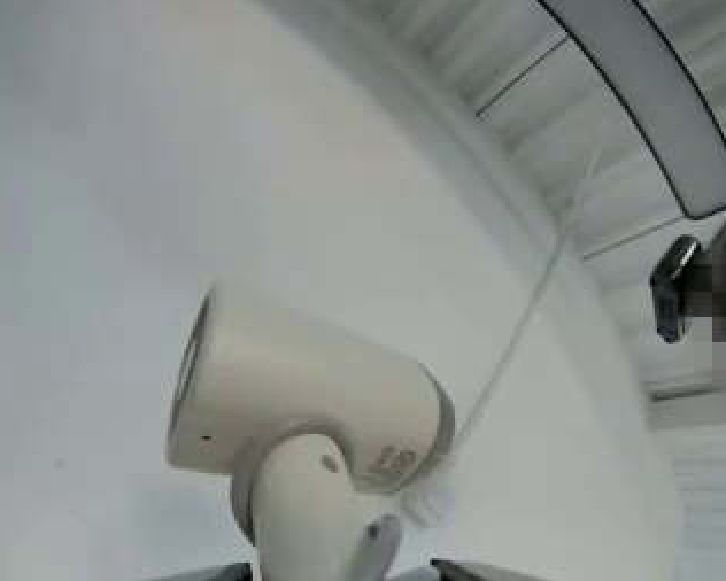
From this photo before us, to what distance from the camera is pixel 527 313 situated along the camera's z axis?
1038 mm

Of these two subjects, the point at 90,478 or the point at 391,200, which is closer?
the point at 90,478

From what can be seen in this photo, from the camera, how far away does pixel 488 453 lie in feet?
2.40

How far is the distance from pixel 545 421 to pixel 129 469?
39.96 inches

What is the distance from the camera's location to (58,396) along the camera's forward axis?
1.282ft

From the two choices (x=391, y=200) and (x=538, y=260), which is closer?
(x=391, y=200)

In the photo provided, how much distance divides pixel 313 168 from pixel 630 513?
1648 millimetres

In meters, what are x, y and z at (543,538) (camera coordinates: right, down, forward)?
(0.509, 0.630, 0.717)

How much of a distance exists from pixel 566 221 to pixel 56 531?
1.87 m

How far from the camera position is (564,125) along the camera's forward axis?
1331 mm

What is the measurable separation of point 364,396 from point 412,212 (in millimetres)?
883

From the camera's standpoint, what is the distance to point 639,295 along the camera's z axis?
4.602ft

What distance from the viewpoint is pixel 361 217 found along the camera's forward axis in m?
0.84

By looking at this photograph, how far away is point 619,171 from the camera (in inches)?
50.19

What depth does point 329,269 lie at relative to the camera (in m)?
0.73

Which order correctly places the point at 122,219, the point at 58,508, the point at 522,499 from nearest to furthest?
the point at 58,508, the point at 122,219, the point at 522,499

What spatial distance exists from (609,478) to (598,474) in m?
0.11

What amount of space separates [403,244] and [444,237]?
161 millimetres

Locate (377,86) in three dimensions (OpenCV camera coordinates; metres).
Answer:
(0.055, -0.699, 1.183)

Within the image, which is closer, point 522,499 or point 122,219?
point 122,219

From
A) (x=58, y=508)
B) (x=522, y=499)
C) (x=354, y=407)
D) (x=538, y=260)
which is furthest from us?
(x=538, y=260)

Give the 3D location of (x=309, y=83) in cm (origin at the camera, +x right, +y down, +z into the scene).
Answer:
(-14.6, -61.1, 100.6)

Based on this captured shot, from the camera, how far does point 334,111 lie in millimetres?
994
